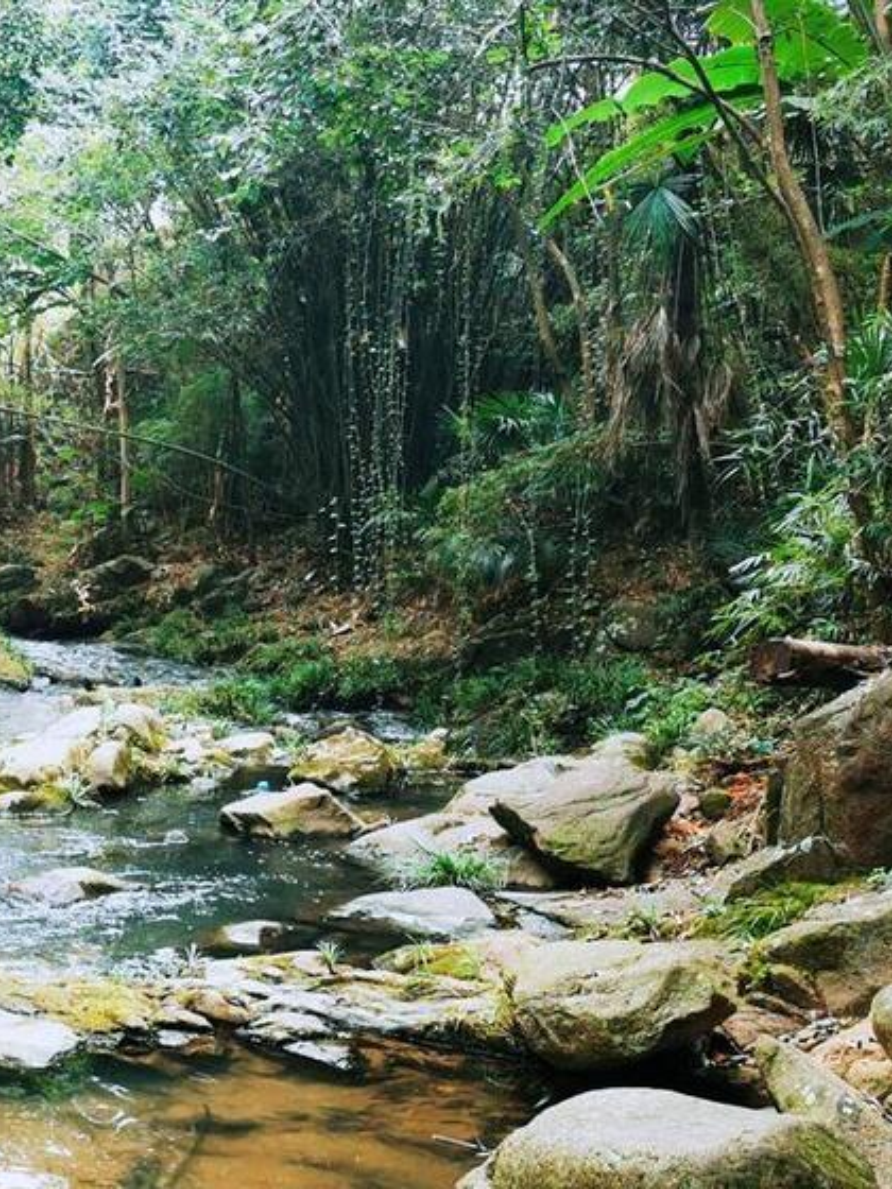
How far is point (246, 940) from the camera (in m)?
5.352
